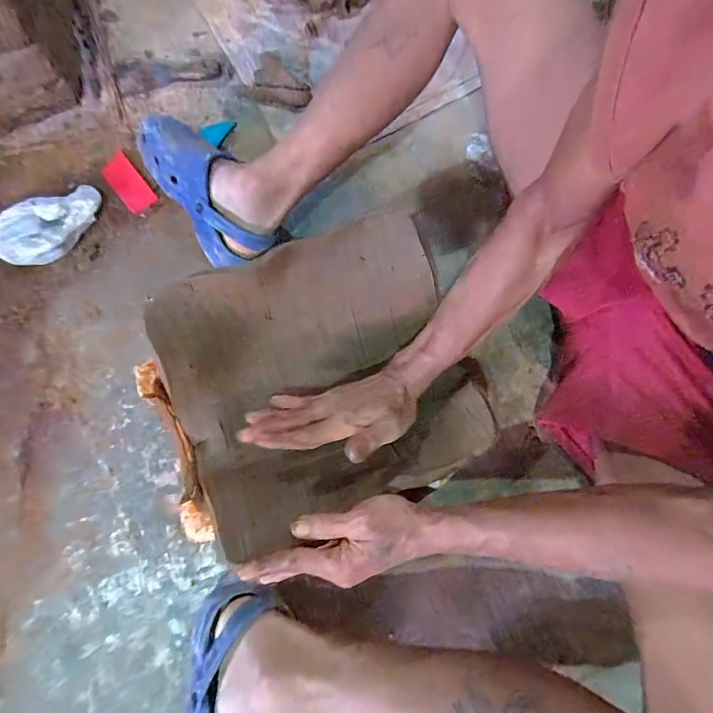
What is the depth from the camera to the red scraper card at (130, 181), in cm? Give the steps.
Edge pixels: (109, 159), (148, 208)
Real size parallel to the image plane ≈ 10.0 cm
Apparent size = √((148 - 109)² + (208 - 159)²) = 63 px
Focal length ≈ 400 px
Distance = focal length × real size / apparent size = 400 × 10.0 / 63 = 63.5 cm
